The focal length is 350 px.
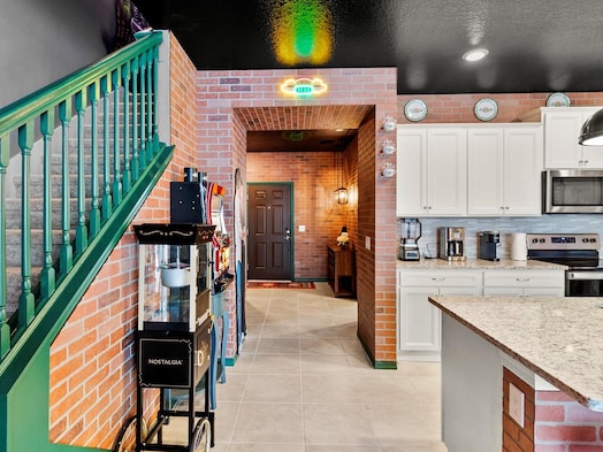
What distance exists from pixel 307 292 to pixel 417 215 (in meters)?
3.19

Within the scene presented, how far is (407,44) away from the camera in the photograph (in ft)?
9.61

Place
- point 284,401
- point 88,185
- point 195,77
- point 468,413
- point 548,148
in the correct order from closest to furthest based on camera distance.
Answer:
point 468,413
point 88,185
point 284,401
point 195,77
point 548,148

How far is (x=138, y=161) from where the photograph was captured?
203 cm

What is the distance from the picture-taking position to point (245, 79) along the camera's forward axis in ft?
11.0

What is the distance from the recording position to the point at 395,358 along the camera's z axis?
11.0ft

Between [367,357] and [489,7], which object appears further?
[367,357]

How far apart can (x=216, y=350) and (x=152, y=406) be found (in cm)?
54

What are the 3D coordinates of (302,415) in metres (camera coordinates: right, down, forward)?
(0.00, 1.33, 2.49)

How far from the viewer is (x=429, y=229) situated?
4.13 metres

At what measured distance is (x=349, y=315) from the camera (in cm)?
502

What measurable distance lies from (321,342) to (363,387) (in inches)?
40.1

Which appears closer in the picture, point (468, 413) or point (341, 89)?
point (468, 413)

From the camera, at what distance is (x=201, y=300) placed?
6.55ft

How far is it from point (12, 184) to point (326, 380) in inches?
111

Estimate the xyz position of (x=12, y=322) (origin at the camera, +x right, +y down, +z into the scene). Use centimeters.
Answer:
(-100, 33, 117)

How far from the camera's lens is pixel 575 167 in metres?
3.80

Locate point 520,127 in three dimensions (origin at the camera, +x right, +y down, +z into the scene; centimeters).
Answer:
(224, -102, 376)

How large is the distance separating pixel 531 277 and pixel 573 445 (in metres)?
2.60

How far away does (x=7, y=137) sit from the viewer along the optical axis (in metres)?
1.05

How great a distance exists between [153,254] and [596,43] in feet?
12.3

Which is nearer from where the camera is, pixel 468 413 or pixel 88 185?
pixel 468 413

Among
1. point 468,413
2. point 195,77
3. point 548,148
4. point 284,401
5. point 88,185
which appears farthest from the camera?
point 548,148
